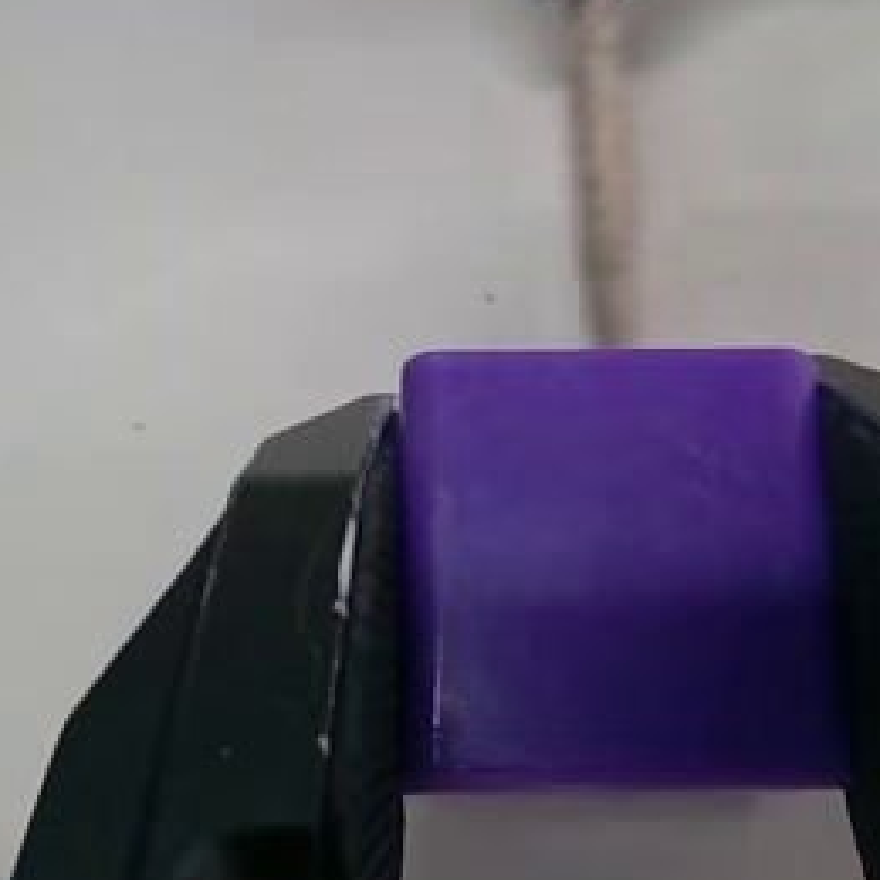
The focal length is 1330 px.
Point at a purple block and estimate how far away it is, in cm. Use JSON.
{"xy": [617, 522], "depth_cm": 8.3}
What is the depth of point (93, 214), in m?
0.13
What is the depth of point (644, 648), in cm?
8.0
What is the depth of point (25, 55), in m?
0.13
